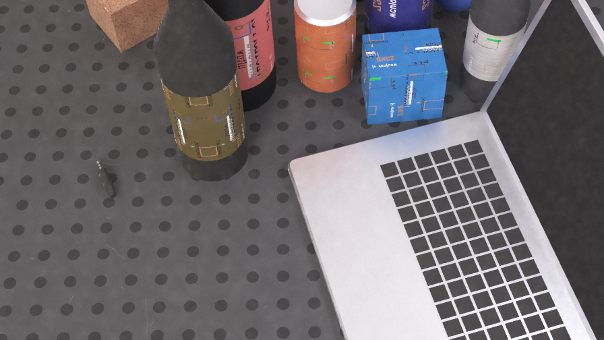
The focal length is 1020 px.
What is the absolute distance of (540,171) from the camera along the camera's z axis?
102.3 cm

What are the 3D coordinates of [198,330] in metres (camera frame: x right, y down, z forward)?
(-0.102, 0.159, 1.003)

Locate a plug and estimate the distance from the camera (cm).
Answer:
(106, 181), 109.0 cm

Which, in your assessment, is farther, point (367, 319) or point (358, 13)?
point (358, 13)

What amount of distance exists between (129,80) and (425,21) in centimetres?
34.5

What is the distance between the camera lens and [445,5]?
118.9 centimetres

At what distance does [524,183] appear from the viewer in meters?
1.05

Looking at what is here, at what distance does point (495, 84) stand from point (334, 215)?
22.4 cm

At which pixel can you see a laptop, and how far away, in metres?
[476, 206], 1.054 metres

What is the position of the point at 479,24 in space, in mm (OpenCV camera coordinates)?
(183, -149, 1045)

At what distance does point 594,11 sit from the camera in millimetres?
1209

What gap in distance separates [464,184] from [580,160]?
5.67 inches

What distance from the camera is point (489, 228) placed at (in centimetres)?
103.9

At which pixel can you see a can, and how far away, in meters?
[325, 43], 1.080 meters

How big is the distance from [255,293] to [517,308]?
25.9 cm

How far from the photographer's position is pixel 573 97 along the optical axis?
963mm

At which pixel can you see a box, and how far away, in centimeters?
(403, 75), 106.2 centimeters

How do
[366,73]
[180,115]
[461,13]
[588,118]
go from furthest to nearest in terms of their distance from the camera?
1. [461,13]
2. [366,73]
3. [180,115]
4. [588,118]

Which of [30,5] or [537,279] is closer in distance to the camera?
[537,279]

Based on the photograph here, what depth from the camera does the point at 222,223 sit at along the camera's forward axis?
3.504 ft

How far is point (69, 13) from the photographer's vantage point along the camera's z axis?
1236 mm
